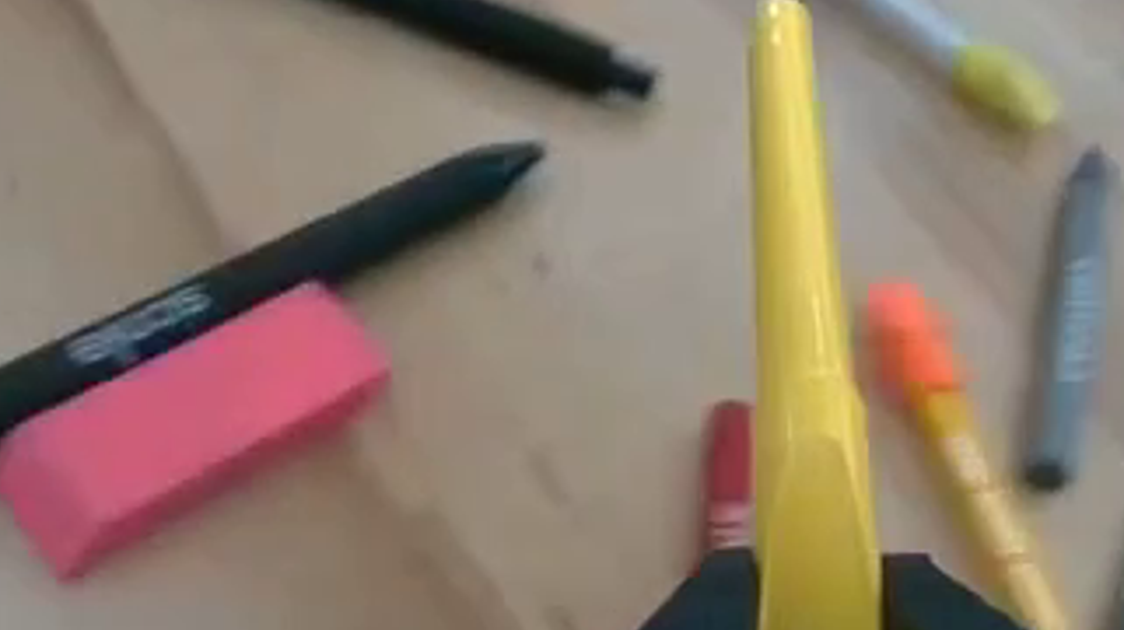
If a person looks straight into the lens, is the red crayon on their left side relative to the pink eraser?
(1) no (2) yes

(2) yes

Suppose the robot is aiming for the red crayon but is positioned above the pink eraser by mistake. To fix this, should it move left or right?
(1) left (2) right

(2) right

